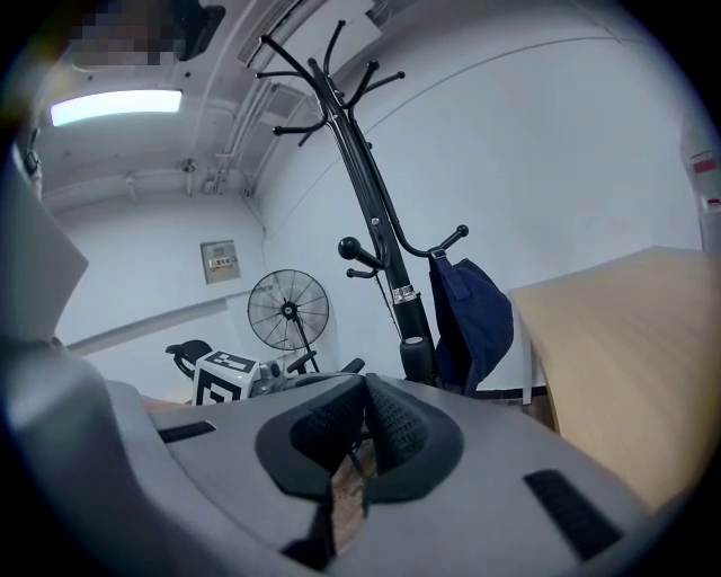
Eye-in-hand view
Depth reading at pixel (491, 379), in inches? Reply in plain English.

Its depth is about 34.0 inches.

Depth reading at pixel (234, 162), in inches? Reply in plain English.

Its depth is about 66.6 inches.

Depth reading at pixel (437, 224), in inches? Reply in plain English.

Its depth is about 39.0 inches.

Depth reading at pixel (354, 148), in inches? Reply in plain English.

Its depth is about 10.3 inches.

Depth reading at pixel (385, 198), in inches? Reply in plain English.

Its depth is about 10.5 inches.

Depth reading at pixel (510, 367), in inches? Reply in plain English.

Its depth is about 31.0 inches.

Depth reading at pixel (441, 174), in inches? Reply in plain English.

Close to 35.6 inches.

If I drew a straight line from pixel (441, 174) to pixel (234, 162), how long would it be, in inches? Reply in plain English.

101.4 inches

